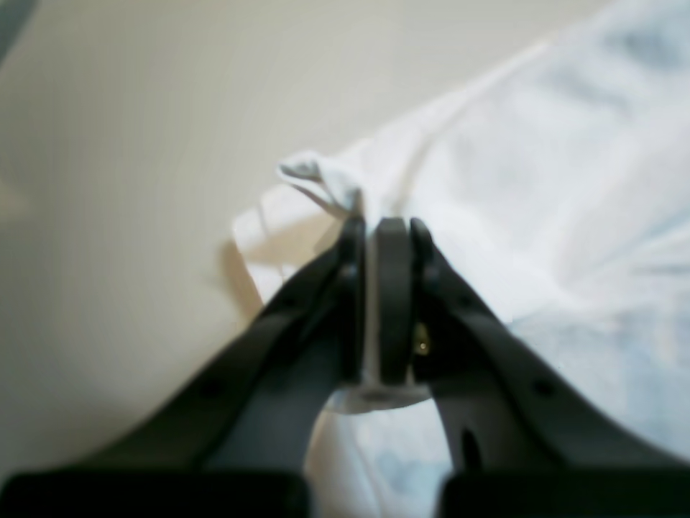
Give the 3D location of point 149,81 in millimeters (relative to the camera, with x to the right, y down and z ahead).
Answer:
(-119, -109, 253)

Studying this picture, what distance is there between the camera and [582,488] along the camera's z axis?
3.6 centimetres

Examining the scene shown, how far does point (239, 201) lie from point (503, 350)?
6.95 inches

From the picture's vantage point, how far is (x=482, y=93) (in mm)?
164

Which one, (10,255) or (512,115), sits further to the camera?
(10,255)

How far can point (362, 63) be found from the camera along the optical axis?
19.0 centimetres

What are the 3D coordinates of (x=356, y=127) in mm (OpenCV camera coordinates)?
(6, -63, 189)

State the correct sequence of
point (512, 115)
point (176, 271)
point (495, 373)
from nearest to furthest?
1. point (495, 373)
2. point (512, 115)
3. point (176, 271)

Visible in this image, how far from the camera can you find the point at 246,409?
0.061 m

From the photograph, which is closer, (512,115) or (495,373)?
(495,373)

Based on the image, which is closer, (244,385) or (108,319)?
(244,385)

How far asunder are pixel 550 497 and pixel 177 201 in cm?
24.2

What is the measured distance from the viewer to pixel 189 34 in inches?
9.50

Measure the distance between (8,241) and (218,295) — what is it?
6.79 inches

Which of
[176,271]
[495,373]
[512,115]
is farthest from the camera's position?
[176,271]

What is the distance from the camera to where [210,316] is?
0.723 feet

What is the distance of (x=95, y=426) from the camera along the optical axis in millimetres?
253

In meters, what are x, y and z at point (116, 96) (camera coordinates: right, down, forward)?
(-0.143, -0.103, 0.262)

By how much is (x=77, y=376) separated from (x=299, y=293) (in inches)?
9.40

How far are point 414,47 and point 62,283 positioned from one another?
10.17 inches

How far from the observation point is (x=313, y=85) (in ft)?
0.665

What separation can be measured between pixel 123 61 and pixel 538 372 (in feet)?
0.979

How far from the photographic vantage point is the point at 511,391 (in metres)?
0.060
